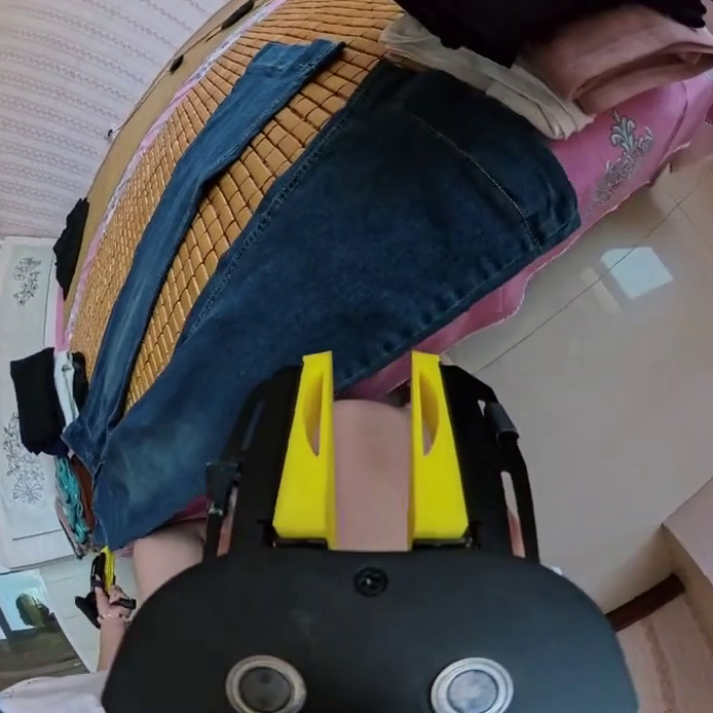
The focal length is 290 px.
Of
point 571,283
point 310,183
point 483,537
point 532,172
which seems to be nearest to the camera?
point 483,537

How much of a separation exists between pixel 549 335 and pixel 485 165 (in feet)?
1.535

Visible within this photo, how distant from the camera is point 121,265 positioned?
46.1cm

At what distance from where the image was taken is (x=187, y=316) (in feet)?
0.947

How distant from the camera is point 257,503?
0.065 meters

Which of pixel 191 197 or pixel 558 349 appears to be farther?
pixel 558 349

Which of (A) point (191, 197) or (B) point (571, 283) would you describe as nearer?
(A) point (191, 197)

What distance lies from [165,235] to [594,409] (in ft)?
2.608

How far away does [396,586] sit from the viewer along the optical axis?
0.042m

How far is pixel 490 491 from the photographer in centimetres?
6.3

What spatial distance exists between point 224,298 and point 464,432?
0.242 m

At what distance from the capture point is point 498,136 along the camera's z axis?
0.137 meters

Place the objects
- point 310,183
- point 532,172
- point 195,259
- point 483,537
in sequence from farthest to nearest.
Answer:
point 195,259
point 310,183
point 532,172
point 483,537

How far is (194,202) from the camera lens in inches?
12.05

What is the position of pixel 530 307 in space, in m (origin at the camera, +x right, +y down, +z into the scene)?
(0.349, -0.099, 0.511)

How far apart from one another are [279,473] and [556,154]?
0.799ft

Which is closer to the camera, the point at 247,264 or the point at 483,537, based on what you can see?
the point at 483,537

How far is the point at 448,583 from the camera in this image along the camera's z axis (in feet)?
0.136

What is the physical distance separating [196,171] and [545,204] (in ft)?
1.371

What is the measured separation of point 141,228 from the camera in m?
0.421

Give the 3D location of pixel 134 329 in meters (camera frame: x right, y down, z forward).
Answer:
(-0.349, -0.042, 0.377)

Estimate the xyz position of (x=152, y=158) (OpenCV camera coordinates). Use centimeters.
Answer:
(-45.9, -43.4, 46.0)

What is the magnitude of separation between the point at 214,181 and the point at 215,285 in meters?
0.154
